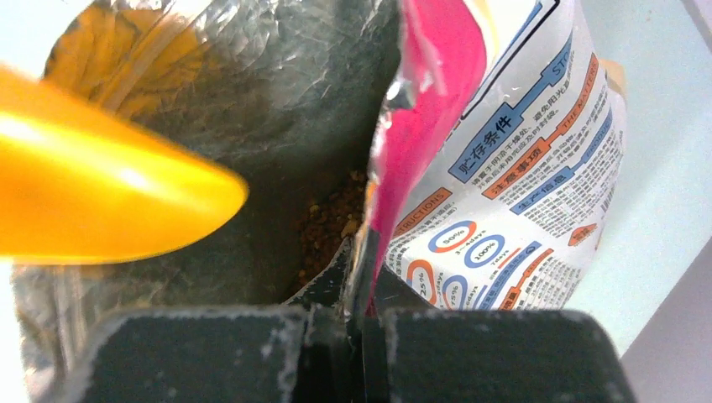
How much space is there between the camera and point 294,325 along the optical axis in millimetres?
37

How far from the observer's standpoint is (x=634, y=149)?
1.365 ft

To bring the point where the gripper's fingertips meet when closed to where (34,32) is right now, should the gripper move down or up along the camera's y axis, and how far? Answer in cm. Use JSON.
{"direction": "up", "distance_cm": 13.1}

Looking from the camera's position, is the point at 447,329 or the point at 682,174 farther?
the point at 682,174

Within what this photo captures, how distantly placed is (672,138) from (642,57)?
0.113 metres

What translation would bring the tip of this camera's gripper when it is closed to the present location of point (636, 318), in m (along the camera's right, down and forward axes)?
(0.376, 0.140, 0.335)

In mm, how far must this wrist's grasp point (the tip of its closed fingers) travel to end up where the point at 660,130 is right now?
460

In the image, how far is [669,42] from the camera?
0.397 meters

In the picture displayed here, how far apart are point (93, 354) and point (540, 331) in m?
0.041

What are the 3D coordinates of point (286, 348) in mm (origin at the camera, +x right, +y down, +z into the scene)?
(-7, 13, 33)

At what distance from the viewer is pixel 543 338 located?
1.27 inches

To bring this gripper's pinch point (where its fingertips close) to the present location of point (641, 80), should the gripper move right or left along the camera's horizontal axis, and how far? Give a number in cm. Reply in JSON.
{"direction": "right", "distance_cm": 31.5}

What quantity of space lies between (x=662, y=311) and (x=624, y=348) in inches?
2.99

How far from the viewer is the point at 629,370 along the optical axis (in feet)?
1.683

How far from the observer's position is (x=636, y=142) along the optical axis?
41.5cm

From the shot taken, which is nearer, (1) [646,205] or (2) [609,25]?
(2) [609,25]

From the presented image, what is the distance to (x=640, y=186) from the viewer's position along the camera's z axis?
16.99 inches

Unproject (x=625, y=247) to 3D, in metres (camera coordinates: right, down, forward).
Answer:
(0.332, 0.056, 0.447)

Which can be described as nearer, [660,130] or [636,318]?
[660,130]

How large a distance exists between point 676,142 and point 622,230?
0.406 ft

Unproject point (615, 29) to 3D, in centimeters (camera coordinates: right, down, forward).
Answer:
(26.8, -18.0, 37.3)

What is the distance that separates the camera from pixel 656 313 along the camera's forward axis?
1.629 feet

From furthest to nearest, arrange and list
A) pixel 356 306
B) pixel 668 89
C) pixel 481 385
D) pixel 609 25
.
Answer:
pixel 668 89 → pixel 609 25 → pixel 356 306 → pixel 481 385

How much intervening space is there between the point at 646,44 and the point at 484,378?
0.504 metres

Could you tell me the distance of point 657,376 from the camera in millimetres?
511

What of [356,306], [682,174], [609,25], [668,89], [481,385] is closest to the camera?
[481,385]

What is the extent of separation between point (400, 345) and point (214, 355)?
1.7 cm
